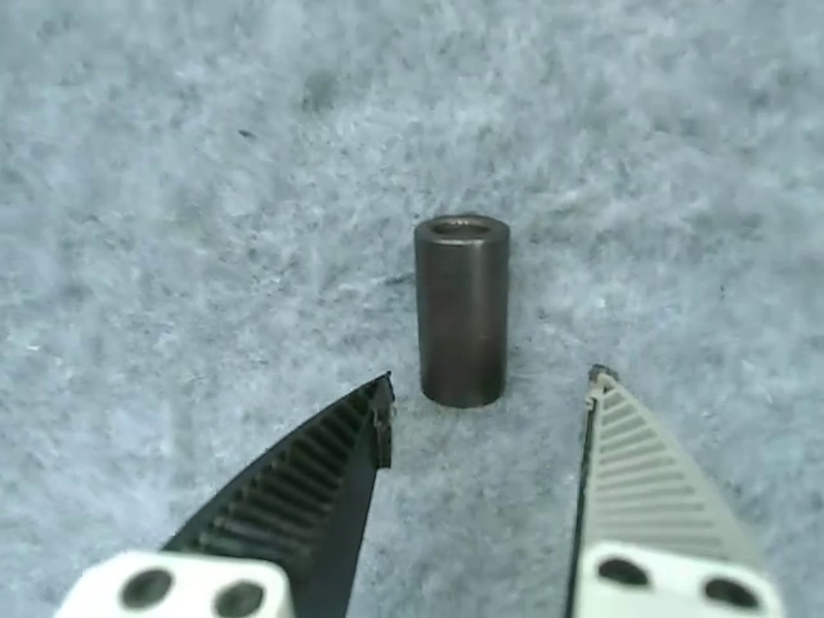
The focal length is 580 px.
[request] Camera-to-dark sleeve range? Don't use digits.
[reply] Eleven centimetres.
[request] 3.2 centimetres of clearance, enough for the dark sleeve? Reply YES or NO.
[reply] YES.
